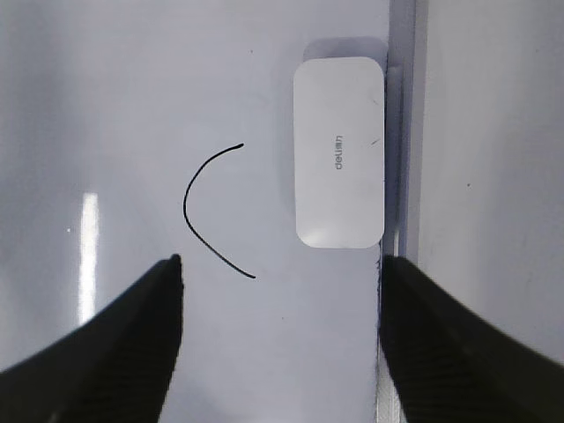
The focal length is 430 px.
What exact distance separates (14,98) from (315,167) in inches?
10.01

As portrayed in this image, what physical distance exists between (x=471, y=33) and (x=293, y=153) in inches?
5.97

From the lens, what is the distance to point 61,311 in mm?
360

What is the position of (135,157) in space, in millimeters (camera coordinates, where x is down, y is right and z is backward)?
(-30, -117, -343)

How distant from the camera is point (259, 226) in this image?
333 millimetres

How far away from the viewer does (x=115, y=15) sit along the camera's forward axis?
0.337m

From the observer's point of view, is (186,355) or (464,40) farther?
(186,355)

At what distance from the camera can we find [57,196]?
1.162 feet

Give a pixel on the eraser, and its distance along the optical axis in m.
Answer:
(341, 152), 0.290 m

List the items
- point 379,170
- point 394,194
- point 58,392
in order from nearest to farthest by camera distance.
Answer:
point 58,392, point 379,170, point 394,194

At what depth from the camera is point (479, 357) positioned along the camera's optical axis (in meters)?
0.073

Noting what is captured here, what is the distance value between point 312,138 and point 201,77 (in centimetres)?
10.5

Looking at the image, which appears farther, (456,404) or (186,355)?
(186,355)

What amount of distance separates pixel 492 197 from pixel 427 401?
0.851 ft

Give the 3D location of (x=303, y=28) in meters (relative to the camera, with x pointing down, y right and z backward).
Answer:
(-0.123, 0.014, -0.320)

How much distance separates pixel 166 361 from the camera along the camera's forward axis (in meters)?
0.102

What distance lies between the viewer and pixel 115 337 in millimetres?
79

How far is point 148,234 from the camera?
0.345 meters
